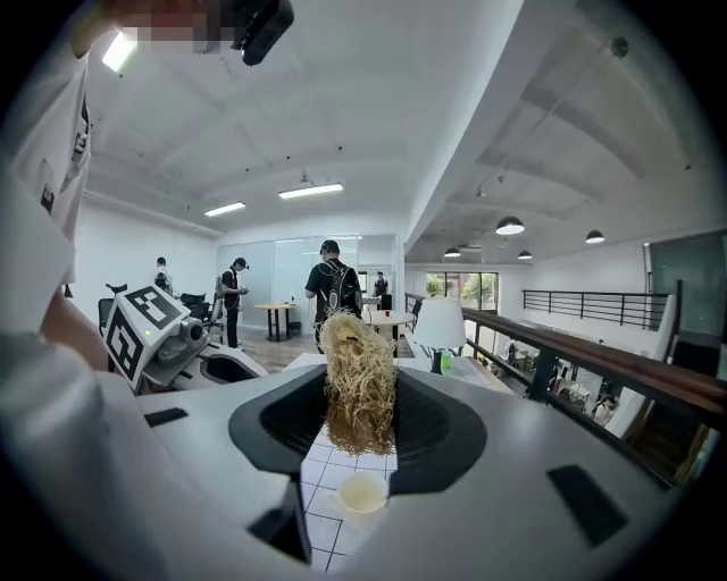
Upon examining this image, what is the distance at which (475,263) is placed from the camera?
17.380ft

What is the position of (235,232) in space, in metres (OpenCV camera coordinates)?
(-3.579, -1.540, 4.238)

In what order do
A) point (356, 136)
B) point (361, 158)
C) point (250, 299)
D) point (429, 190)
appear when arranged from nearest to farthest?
point (429, 190), point (356, 136), point (361, 158), point (250, 299)

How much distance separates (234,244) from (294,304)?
104.89 inches

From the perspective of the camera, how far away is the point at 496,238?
15.804 ft

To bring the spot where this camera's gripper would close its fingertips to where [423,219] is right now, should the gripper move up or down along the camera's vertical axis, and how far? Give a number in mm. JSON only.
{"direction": "up", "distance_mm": 1023}

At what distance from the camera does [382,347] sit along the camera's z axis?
0.095 meters

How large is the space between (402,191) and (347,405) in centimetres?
434.8

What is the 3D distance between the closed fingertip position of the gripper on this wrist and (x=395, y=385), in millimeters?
35

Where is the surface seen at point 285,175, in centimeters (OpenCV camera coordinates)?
(-162.0, -241.9, 323.6)

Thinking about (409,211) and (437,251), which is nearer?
(409,211)

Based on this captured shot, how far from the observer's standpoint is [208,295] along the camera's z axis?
12.874 ft

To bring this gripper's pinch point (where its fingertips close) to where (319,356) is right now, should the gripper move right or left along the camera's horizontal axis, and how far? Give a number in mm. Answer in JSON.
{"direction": "left", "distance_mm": 229}

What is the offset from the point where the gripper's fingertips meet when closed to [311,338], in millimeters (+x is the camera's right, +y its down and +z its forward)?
(-1046, 1131, 3524)

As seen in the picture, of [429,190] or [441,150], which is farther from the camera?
[429,190]

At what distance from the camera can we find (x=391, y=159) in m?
2.890

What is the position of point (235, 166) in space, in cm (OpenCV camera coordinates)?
(-265.7, -256.0, 277.4)

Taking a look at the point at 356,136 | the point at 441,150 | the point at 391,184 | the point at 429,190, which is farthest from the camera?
the point at 391,184

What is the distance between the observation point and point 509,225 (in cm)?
225.7

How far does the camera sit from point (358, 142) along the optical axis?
2.531 meters

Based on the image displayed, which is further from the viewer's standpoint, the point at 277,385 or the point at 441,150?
the point at 441,150

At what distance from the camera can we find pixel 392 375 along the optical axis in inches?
3.32

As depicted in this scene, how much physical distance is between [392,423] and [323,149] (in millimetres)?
3746

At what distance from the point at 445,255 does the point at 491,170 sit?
2.959 m

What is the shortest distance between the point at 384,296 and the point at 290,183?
3541 mm

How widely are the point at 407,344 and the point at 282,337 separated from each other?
2.697m

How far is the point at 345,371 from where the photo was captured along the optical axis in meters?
0.084
